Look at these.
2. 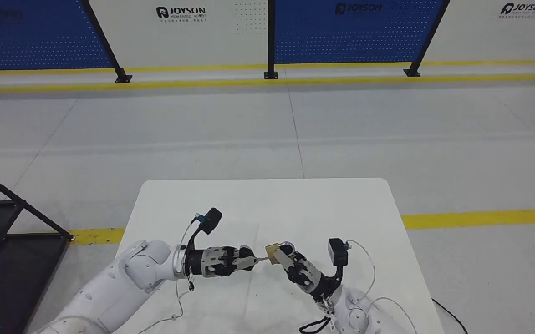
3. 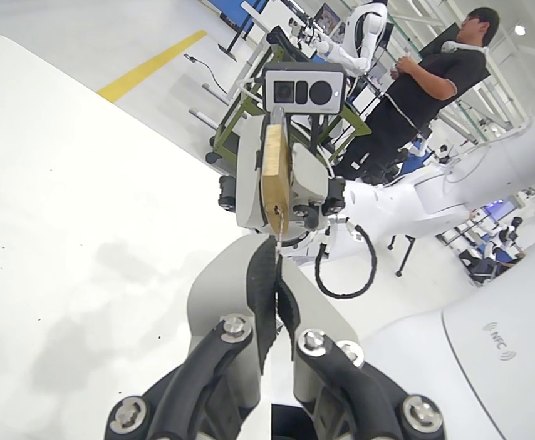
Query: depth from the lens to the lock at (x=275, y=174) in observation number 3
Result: I'd estimate 130 millimetres.
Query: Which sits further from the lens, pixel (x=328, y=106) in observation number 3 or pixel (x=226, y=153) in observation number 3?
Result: Pixel (x=226, y=153) in observation number 3 is further away.
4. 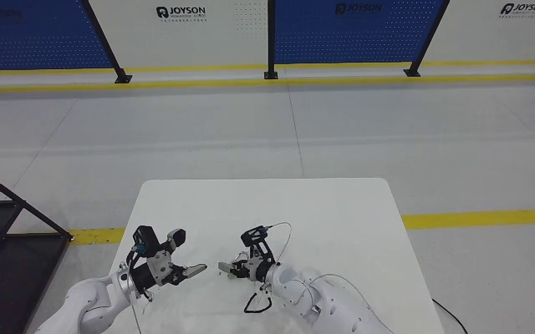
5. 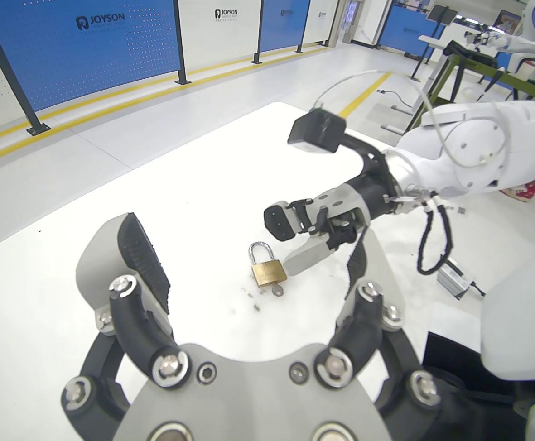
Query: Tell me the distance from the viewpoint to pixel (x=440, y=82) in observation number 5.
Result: About 1503 millimetres from the camera.
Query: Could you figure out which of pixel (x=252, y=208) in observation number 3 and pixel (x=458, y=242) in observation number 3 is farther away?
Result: Probably pixel (x=458, y=242) in observation number 3.
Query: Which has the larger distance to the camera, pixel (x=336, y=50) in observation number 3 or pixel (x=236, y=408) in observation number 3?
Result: Pixel (x=336, y=50) in observation number 3, it's more distant.
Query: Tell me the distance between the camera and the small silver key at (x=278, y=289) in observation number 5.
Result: Roughly 315 millimetres from the viewpoint.
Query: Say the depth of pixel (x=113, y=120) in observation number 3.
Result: 570 millimetres.
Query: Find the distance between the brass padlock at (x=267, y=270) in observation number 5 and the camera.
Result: Somewhere near 323 millimetres.
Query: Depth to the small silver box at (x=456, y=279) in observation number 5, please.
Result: Roughly 1040 millimetres.
